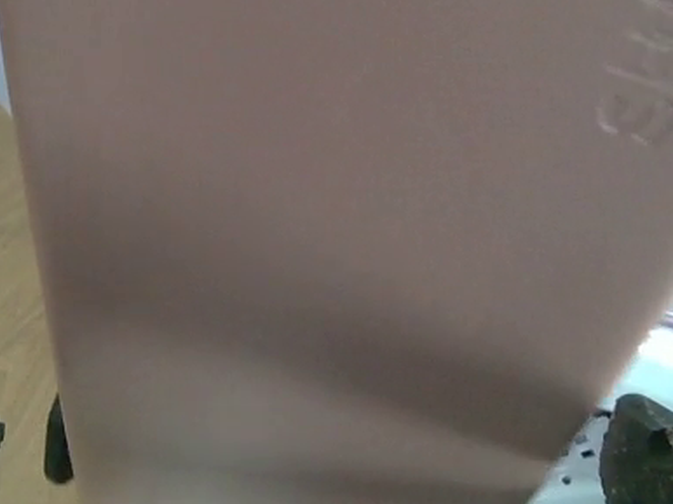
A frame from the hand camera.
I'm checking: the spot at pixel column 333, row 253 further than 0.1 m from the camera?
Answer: no
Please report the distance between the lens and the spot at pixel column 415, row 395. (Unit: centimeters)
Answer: 8.2 cm
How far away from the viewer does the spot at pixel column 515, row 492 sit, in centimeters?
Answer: 9.4 cm
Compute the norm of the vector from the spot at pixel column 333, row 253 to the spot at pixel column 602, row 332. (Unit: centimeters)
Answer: 2.9 cm
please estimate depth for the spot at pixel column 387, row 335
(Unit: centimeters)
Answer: 7.6 cm
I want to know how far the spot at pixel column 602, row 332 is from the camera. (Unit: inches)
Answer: 2.9 in
